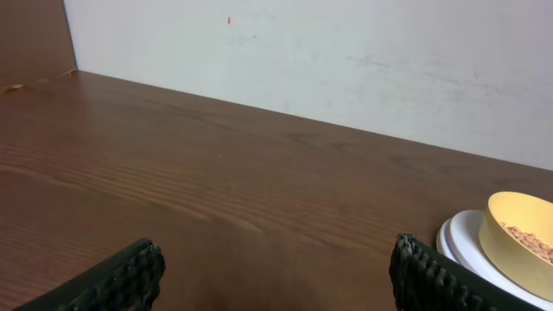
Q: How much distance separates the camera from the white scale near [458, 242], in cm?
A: 31.0
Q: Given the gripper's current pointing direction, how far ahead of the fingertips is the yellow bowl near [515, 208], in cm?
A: 19.4
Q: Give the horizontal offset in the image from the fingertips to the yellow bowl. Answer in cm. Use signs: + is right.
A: 27.6
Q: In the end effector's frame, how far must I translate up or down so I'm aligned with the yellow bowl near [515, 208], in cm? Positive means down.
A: 12.4
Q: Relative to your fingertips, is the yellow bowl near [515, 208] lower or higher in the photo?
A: higher
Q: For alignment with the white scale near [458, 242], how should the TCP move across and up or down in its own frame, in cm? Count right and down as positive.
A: 20.0, 15.0
